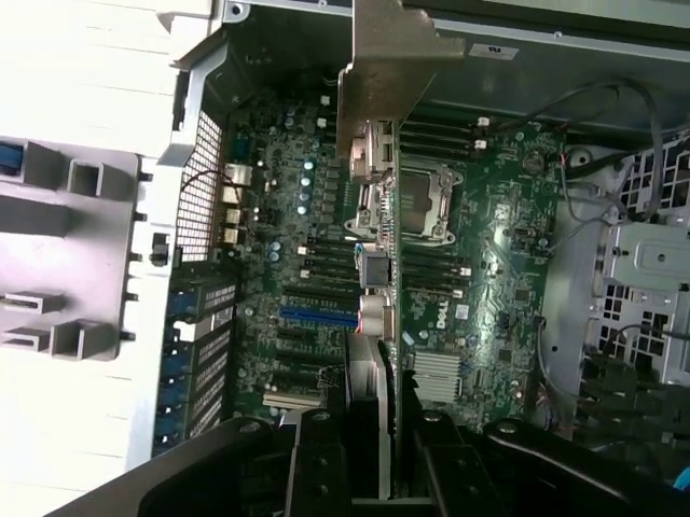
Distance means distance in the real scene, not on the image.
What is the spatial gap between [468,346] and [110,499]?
14.22 inches

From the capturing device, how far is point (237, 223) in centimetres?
38.1

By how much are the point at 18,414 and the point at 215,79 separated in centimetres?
39.4

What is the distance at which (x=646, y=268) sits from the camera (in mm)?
317

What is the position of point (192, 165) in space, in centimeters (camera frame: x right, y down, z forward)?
(-10.1, -6.6, 28.4)

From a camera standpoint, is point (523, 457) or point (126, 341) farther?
point (126, 341)

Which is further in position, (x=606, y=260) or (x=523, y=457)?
(x=606, y=260)

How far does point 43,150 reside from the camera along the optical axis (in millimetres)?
388

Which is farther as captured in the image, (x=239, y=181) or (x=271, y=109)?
(x=271, y=109)

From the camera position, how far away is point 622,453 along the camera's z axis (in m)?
0.329

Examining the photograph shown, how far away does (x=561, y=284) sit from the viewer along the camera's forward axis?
0.398 m

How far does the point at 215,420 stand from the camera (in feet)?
1.217

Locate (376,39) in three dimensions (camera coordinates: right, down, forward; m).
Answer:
(0.007, -0.050, 0.094)

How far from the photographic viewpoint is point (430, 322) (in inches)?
15.61

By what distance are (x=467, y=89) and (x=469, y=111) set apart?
0.037 m

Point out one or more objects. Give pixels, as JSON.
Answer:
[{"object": "gpu", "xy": [394, 270]}]

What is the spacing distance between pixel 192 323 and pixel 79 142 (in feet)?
0.845

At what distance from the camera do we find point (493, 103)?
37.2cm
